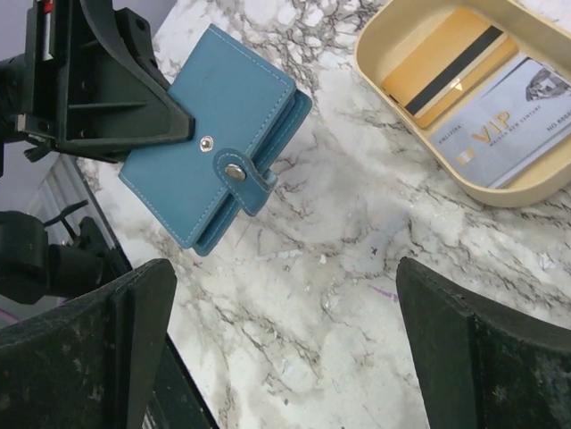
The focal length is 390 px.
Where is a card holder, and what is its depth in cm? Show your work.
Pixel: (199, 179)
Opposite edges: (166, 228), (268, 64)
Span in pixels = √((268 − 166)² + (228 − 64)²) = 193 px
Actual span ≈ 10.2 cm
Depth = focal length × actual span / span in pixels = 390 × 10.2 / 193 = 20.6 cm
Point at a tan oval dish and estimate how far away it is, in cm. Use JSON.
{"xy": [407, 20], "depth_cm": 32.0}
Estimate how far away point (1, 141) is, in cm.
28.3
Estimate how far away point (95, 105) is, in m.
0.221
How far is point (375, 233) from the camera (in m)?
0.308
